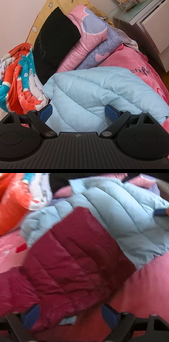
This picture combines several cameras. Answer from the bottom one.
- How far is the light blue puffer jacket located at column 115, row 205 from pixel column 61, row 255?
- I get 13 cm.
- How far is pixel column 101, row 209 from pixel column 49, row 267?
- I get 14 cm.
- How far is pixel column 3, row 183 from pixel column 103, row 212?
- I get 45 cm.
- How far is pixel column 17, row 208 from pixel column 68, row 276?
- I get 41 cm.
